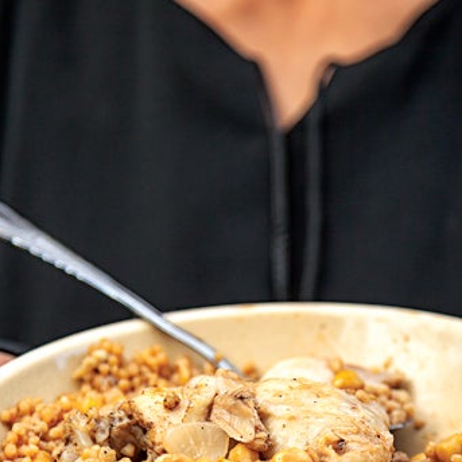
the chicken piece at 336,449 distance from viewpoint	57 cm
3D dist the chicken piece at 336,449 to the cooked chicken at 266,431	3 cm
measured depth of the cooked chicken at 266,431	59 cm
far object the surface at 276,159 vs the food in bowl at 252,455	The surface at 276,159
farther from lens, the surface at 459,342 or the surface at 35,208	The surface at 35,208
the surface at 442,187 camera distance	84 cm
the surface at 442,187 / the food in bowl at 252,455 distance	31 cm
